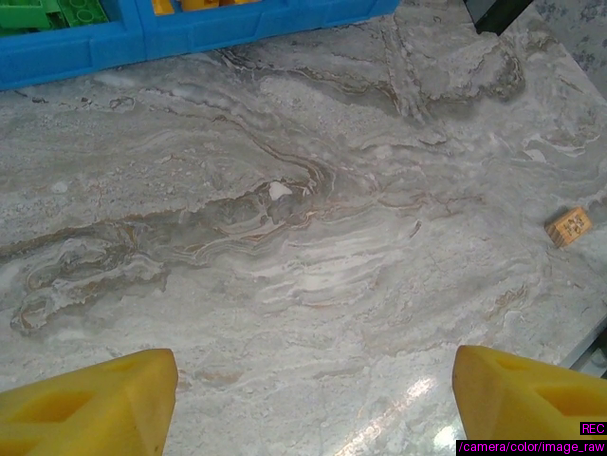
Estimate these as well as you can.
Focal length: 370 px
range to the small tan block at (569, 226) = 44.3 centimeters
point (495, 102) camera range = 50.0 centimeters
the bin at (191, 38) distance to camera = 33.1 centimeters
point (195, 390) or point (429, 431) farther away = point (429, 431)
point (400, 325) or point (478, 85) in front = point (400, 325)
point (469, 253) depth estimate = 39.9 centimeters
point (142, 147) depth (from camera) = 32.6 centimeters
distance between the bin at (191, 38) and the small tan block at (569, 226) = 46.6 centimeters
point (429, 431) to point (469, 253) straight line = 18.3 centimeters
